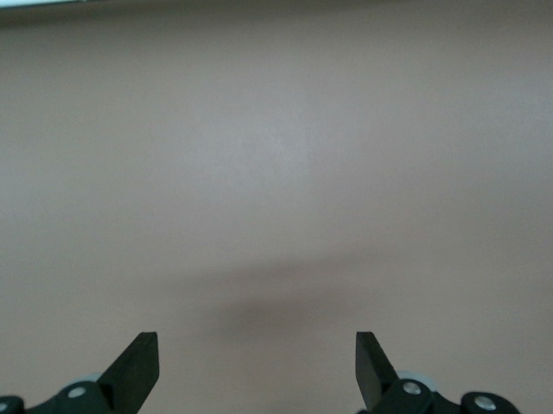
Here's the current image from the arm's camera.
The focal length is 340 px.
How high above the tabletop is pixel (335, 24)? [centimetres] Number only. 0.0
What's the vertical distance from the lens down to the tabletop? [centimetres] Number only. 57.8
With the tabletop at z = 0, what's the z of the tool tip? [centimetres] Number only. 41.6
